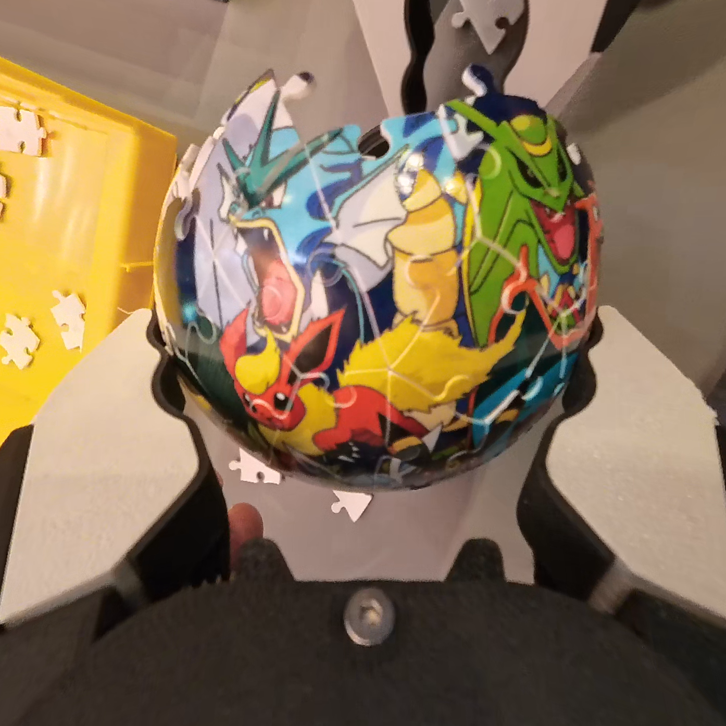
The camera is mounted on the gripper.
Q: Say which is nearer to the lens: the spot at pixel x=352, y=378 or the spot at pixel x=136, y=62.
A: spot at pixel x=352, y=378
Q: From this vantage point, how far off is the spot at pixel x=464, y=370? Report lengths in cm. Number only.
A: 8.0
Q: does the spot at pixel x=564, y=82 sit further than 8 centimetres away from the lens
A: yes
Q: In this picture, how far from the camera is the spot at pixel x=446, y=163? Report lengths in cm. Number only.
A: 7.0
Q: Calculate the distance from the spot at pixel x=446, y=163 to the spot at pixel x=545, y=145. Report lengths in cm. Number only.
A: 2.4
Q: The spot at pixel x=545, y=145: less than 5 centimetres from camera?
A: no
